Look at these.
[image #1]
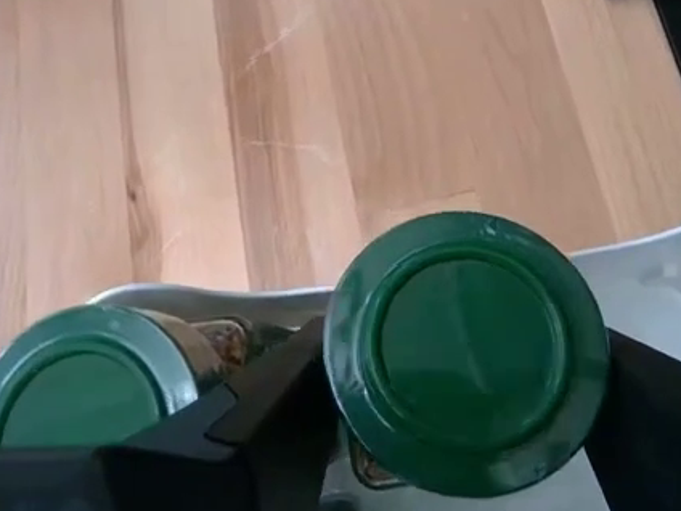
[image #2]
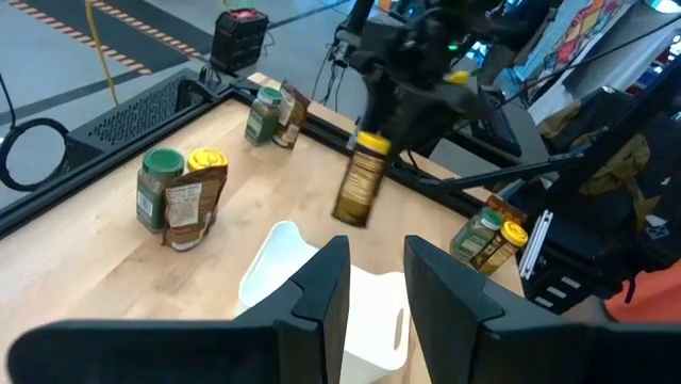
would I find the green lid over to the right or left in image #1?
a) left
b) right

b)

